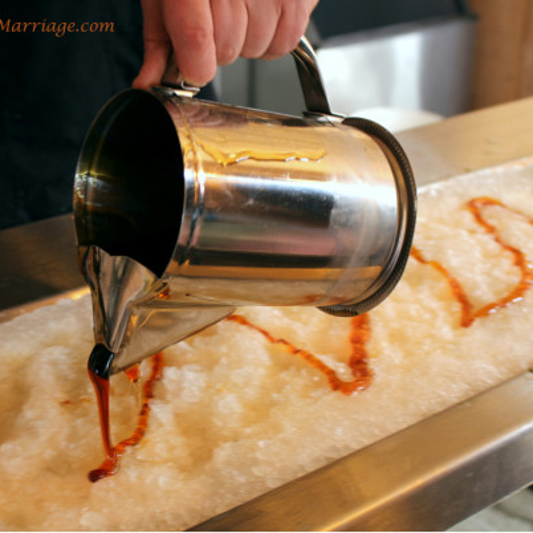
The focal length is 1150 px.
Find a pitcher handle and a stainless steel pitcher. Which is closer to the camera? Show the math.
Pitcher handle: at (302, 74), depth ≈ 62.5 cm
Stainless steel pitcher: at (234, 214), depth ≈ 52.7 cm
Comparison: 52.7 < 62.5
Answer: stainless steel pitcher
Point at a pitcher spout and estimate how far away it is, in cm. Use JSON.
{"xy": [137, 309], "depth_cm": 54.7}
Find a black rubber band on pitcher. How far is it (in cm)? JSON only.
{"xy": [410, 223], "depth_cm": 59.3}
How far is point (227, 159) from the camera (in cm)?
52.8
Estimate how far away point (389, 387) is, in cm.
65.6
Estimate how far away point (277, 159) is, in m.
0.546
